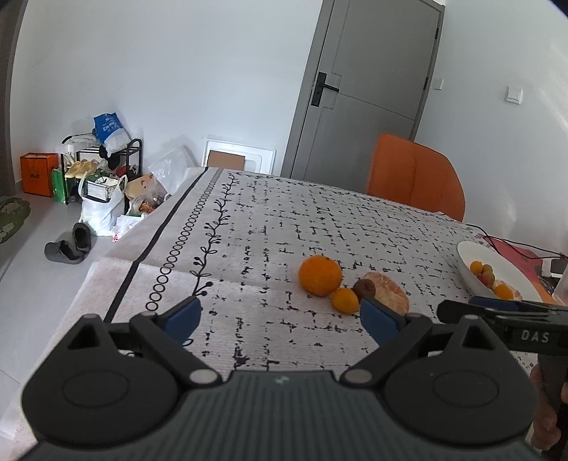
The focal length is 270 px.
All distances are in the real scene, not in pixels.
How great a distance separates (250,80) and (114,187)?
1.07 meters

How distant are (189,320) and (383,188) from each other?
2.549 ft

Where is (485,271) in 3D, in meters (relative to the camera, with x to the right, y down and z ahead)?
(0.348, 0.059, 0.351)

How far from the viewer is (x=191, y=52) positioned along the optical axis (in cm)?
132.5

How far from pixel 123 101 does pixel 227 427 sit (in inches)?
79.69

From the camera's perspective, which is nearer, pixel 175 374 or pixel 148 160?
pixel 175 374

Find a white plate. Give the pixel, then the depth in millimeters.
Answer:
(471,255), 387 millimeters

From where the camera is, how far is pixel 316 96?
5.040 ft

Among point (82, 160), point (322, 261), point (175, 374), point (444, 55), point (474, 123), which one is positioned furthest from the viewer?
point (82, 160)

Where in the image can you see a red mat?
[512,255]

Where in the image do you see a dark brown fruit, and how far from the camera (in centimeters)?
[365,289], 26.0 centimeters

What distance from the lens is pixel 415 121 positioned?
1624mm

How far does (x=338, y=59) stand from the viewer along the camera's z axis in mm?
1402

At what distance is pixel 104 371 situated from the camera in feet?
0.17

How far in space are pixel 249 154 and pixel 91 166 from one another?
3.824 feet

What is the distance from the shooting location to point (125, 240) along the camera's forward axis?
0.27 metres

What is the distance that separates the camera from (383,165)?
2.530ft

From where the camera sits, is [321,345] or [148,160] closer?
[321,345]

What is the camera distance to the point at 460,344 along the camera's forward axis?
64mm

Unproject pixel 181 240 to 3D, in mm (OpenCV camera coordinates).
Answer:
(-114, 5, 287)
